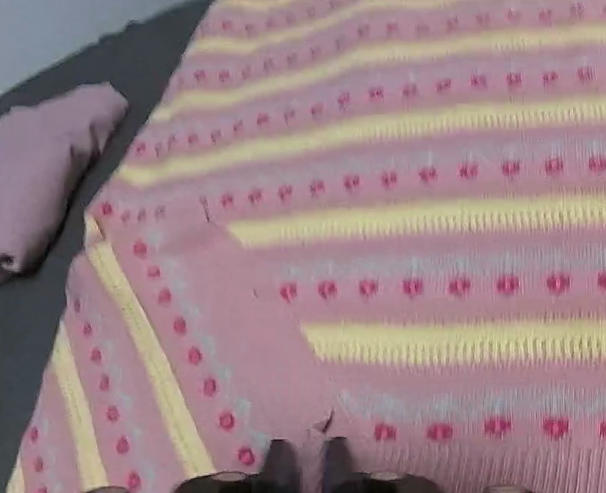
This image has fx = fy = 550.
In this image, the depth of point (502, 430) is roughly 147 mm.
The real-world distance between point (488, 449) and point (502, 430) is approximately 7 mm.
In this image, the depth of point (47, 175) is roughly 343 mm.
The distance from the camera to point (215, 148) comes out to 300 mm.
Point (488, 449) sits 145 mm from the camera.
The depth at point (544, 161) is 194 mm.
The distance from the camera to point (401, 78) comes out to 259 mm.
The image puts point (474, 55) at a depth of 246 mm.
